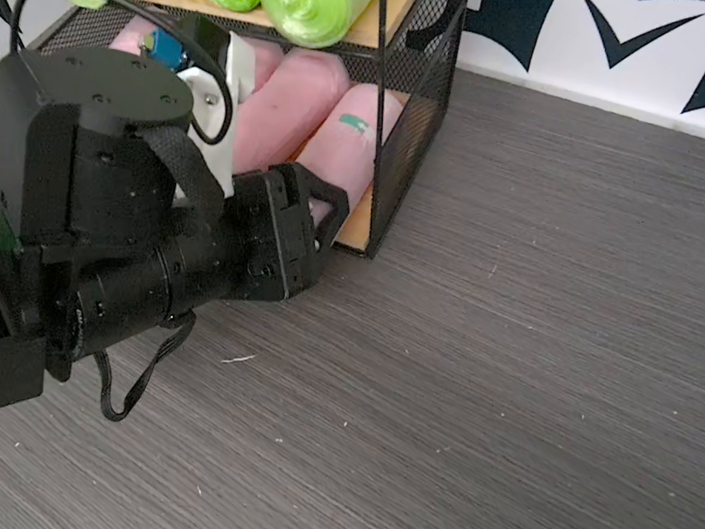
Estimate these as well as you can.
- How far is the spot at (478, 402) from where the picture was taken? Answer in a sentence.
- The spot at (478, 402) appears at a camera distance of 0.359 m.
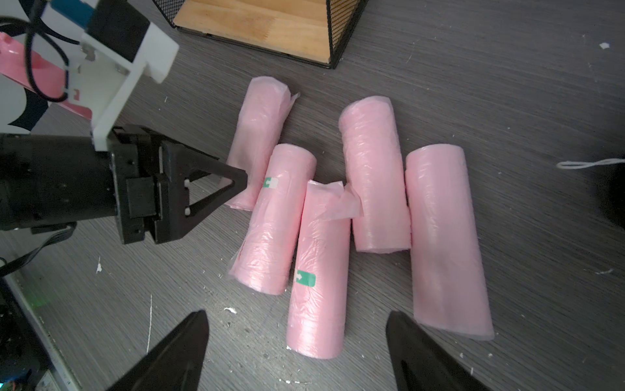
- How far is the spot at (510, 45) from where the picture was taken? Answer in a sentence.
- The spot at (510, 45) appears at a camera distance of 0.242 m.
